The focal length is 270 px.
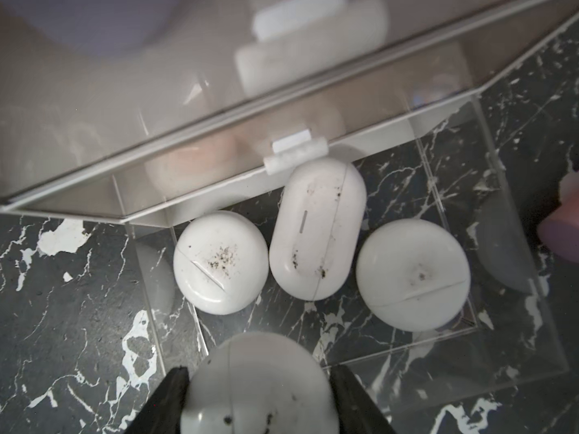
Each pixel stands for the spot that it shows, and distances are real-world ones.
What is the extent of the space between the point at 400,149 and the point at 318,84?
0.365 feet

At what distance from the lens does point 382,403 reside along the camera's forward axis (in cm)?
15.3

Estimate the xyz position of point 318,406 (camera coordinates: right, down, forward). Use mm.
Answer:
(8, 50, 77)

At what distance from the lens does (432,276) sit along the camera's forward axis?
0.132 m

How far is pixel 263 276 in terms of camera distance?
13.7 centimetres

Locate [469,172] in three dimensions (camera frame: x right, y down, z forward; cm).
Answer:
(9.6, -2.2, 16.2)

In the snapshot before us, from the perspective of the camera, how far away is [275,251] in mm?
134

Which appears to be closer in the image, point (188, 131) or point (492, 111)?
point (188, 131)

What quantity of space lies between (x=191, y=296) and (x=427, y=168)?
14.2 cm

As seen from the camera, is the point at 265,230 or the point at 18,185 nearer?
the point at 18,185

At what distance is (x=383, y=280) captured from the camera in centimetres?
13.3

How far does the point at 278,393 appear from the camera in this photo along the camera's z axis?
7.5 centimetres

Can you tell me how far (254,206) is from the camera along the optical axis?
0.523ft

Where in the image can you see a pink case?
(202, 155)

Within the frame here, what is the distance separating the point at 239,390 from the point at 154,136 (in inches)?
2.61

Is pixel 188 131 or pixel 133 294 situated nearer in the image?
pixel 188 131

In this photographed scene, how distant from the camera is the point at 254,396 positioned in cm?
7.3
